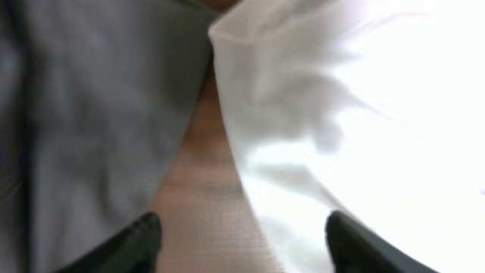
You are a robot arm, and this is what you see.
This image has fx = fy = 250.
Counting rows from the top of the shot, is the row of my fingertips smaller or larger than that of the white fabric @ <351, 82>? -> larger
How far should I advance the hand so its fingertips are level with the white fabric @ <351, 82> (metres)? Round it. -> 0.06 metres
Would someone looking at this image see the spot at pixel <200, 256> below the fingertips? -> yes
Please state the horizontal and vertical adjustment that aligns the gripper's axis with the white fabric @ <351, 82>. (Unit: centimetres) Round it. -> 6 centimetres right; 4 centimetres up
